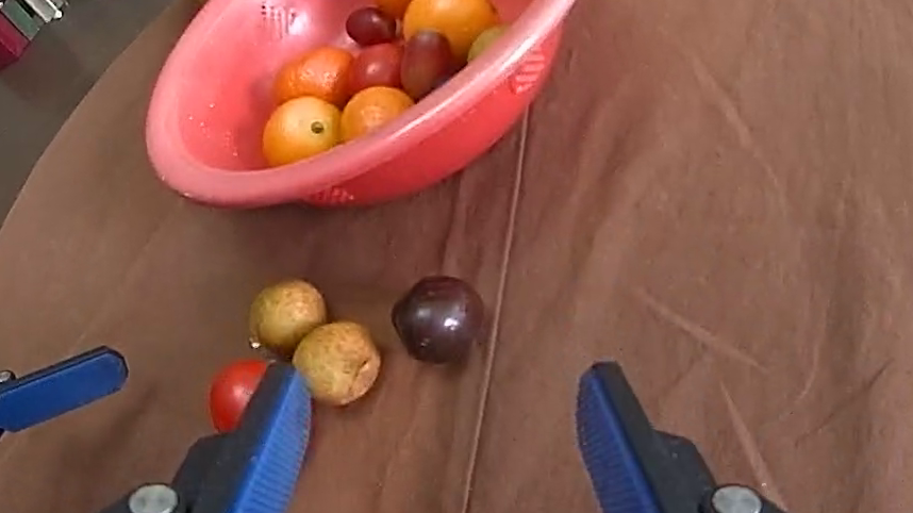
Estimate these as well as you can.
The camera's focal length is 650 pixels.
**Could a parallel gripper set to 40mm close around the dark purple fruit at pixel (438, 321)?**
Yep.

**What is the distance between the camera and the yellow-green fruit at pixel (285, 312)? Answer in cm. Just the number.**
20.5

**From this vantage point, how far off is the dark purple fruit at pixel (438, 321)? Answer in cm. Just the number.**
17.8

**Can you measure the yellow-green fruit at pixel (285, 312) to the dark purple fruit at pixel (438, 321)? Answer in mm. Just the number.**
57

